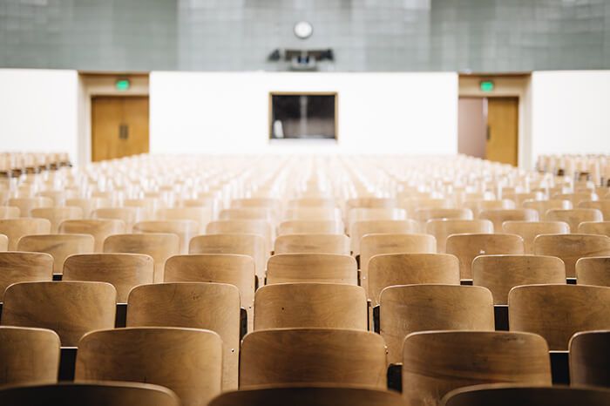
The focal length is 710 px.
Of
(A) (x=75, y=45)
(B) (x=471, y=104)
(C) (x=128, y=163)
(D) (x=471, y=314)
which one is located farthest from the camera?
(B) (x=471, y=104)

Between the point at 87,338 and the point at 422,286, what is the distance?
126 cm

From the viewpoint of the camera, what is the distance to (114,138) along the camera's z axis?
834 inches

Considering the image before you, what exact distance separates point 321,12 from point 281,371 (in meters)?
17.9

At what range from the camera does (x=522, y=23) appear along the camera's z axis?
62.5ft

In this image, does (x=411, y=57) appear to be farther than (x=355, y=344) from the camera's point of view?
Yes

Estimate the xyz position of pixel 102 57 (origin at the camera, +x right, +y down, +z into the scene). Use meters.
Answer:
(-5.44, -3.92, 19.14)

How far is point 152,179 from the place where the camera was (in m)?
9.04

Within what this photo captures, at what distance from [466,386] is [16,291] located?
1.77 m

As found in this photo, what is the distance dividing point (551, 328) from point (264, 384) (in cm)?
122

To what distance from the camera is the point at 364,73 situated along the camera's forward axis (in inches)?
762

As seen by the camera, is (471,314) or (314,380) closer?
(314,380)

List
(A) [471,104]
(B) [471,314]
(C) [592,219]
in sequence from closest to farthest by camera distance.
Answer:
1. (B) [471,314]
2. (C) [592,219]
3. (A) [471,104]

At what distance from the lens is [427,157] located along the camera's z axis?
16500 millimetres

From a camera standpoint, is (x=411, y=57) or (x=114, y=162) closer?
(x=114, y=162)

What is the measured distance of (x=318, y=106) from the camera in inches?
775

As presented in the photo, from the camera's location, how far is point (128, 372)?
6.83ft

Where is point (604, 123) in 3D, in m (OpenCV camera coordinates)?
(8.11, -2.16, 19.33)

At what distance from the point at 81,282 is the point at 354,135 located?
17.1 m

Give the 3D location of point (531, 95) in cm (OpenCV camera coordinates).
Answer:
(616, -293, 1942)

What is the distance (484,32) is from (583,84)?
299cm

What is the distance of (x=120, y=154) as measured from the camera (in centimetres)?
2142

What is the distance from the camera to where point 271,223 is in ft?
17.6
